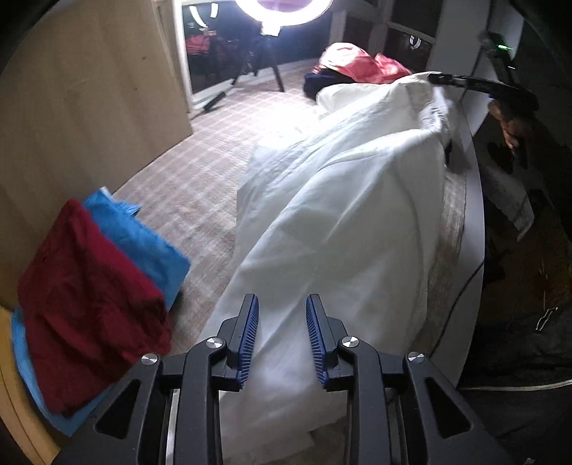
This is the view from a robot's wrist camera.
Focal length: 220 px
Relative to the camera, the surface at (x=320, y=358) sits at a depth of 7.4cm.
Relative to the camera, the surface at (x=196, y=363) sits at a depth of 6.2cm.
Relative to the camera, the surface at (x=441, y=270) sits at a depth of 25.5cm.
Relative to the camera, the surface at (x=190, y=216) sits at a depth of 28.5cm.
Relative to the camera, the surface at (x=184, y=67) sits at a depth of 34.8cm.
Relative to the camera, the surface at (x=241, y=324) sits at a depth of 9.0cm.
